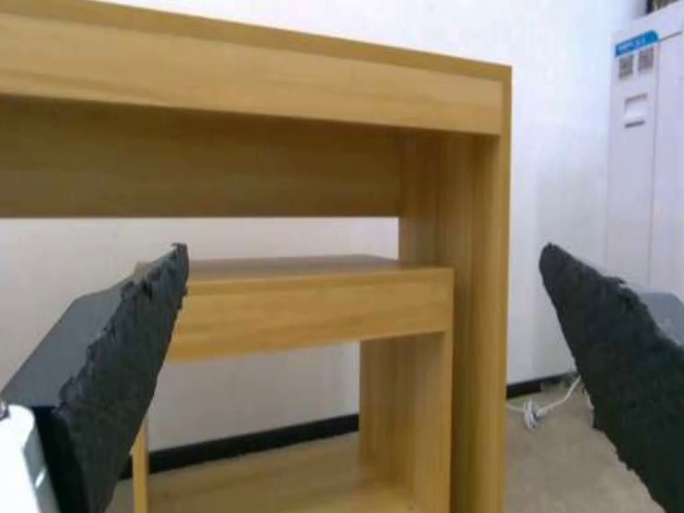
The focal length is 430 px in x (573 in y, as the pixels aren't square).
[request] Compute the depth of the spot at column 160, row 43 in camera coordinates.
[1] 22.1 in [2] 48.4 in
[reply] 1
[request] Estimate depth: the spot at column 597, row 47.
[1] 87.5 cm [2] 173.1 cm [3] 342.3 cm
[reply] 2
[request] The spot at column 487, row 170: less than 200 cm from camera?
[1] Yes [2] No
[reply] 1
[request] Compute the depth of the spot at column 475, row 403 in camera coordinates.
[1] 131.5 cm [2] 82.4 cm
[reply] 2
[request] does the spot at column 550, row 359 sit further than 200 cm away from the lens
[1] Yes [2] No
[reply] 2
